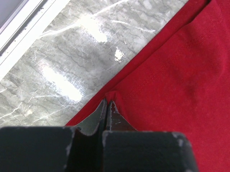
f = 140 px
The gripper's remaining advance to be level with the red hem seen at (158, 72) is 3 centimeters.
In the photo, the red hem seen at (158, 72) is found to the right of the gripper.
